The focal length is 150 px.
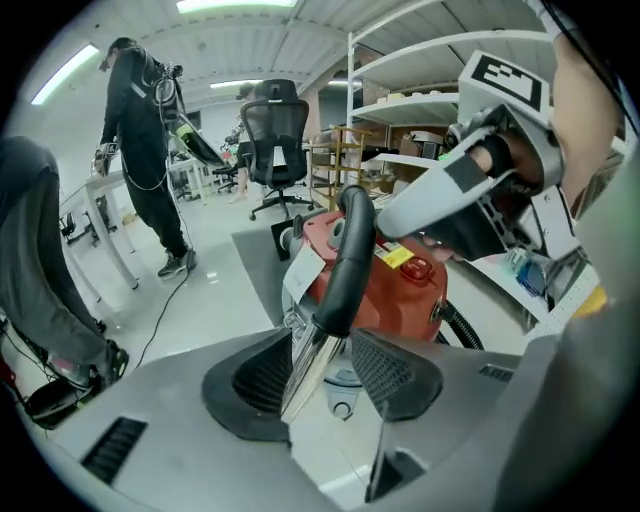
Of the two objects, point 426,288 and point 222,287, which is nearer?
point 426,288

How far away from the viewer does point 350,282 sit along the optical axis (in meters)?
0.13

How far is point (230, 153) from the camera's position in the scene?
2.38 m

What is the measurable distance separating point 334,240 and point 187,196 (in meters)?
4.11

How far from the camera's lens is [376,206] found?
48.84 inches

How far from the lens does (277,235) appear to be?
33.6 centimetres

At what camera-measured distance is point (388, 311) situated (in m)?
0.16

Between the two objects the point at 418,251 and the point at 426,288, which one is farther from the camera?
the point at 418,251

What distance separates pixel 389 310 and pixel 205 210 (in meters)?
2.52

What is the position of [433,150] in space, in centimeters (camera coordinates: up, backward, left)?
(67.1, -71.4, -69.4)

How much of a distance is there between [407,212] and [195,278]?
1067mm

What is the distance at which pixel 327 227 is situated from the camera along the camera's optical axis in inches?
10.05

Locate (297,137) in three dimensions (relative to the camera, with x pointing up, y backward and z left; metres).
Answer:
(0.966, -1.034, 0.211)

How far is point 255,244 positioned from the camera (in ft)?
1.09

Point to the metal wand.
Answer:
[312,365]

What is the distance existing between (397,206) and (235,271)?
0.92m

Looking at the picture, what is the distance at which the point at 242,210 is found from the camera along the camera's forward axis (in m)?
1.66

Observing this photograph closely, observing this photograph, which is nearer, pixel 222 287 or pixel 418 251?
pixel 418 251
